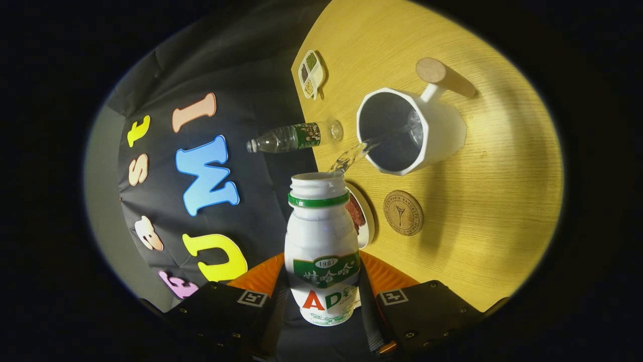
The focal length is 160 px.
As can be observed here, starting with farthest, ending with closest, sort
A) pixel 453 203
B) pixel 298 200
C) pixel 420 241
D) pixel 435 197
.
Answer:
pixel 420 241, pixel 435 197, pixel 453 203, pixel 298 200

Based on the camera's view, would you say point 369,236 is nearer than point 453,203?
No

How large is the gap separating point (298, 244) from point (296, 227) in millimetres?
13

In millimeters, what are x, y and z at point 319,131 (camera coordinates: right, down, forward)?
(-15, -142, 350)

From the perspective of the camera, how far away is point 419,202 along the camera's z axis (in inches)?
9.46

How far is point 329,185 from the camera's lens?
0.315ft

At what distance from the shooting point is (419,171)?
221mm

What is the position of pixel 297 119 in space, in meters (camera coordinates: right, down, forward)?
(-0.131, -0.353, 0.680)

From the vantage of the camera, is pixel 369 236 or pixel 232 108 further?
pixel 232 108

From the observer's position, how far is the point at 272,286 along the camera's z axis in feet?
0.266

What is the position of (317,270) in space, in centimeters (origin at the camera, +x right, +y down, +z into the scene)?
(-0.5, 6.2, 9.4)

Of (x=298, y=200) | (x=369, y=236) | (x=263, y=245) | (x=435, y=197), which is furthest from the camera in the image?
(x=263, y=245)

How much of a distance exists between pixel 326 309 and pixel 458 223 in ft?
0.698

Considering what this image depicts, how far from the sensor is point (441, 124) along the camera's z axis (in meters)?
0.101

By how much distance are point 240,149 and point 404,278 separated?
0.730 m

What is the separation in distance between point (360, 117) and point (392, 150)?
0.161 ft

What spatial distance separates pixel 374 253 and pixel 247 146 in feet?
1.507

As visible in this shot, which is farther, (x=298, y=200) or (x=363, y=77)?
(x=363, y=77)

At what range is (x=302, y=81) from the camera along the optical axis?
433 mm

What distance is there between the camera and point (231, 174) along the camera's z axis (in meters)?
0.615

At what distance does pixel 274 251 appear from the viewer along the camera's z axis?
2.136 feet

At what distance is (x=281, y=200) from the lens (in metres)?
0.664

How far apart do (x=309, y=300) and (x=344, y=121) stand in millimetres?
377
